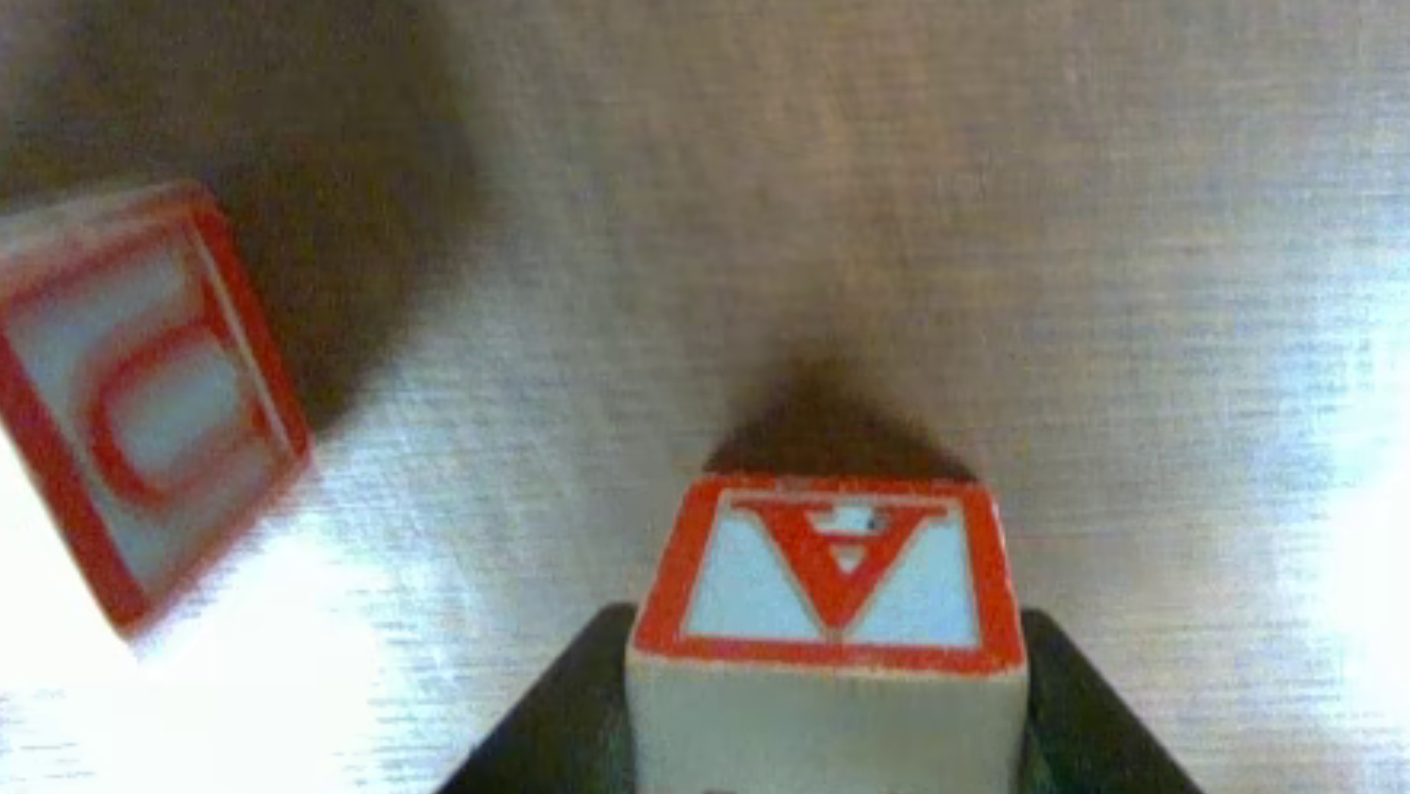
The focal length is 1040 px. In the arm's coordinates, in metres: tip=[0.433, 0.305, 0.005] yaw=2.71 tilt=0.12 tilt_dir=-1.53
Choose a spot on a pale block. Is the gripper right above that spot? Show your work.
Pale block: pixel (831, 642)
Going straight down, the gripper lands at: (815, 663)
Offset right in the picture ≈ 0.003 m
Offset up in the picture ≈ 0.016 m
Picture right, in the arm's axes = (cos(yaw), sin(yaw)) = (cos(2.71), sin(2.71)) = (-0.908, 0.418)
Picture up, in the arm's axes = (-sin(yaw), cos(yaw)) = (-0.418, -0.908)
Move = offset right · picture right + offset up · picture up = 0.003 · (-0.908, 0.418) + 0.016 · (-0.418, -0.908) = (-0.009, -0.013) m
Target = tip + move = (0.433, 0.305) + (-0.009, -0.013) = (0.424, 0.292) m
Length of the move = √((-0.009)² + (-0.013)²) = 0.016 m
Lined up (within 0.02 m)? 0.016 < 0.02, so yes
